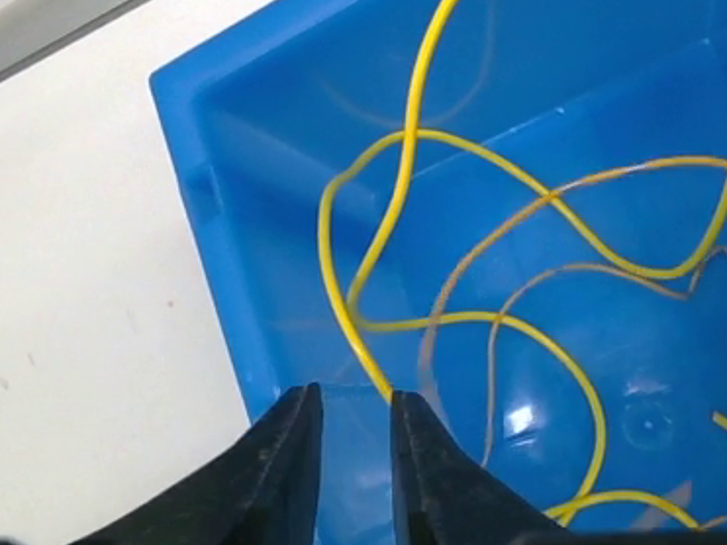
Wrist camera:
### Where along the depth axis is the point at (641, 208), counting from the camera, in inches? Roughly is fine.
10 in.

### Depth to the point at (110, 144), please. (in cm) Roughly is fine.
34 cm.

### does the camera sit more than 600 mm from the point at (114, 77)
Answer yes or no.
No.

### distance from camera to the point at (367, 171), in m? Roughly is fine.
0.25 m.

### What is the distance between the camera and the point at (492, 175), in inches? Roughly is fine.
11 in.

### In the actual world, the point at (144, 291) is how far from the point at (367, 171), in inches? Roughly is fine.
5 in.

